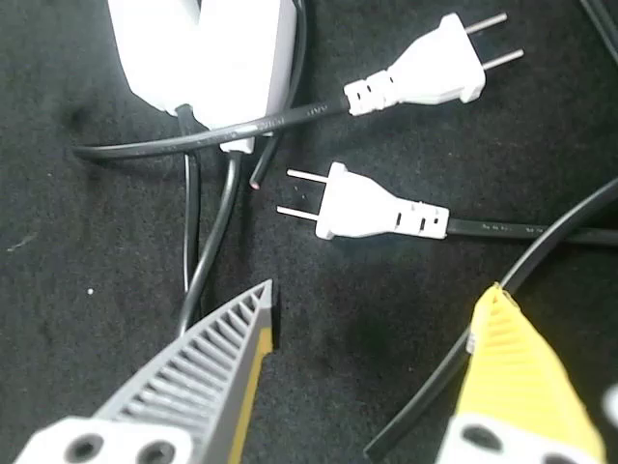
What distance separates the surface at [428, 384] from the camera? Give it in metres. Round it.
Roughly 0.13 metres.
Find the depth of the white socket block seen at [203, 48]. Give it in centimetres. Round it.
Roughly 15 centimetres.
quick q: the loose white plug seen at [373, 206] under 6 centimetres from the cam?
No.
